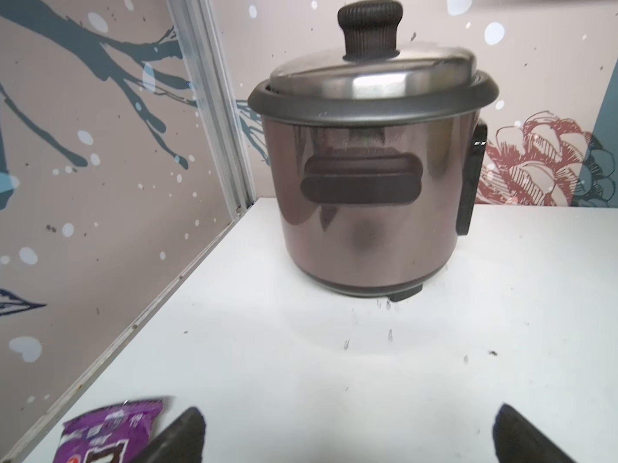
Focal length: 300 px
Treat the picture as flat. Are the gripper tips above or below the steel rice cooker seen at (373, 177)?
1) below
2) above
1)
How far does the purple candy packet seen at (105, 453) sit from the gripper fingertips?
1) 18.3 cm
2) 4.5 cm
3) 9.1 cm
1)
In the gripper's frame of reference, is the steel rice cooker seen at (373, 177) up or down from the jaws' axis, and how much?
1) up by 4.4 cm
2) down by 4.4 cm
1)
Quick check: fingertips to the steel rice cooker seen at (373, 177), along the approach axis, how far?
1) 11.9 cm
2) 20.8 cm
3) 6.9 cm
1)
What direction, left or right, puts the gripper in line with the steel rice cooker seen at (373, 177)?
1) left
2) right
2)
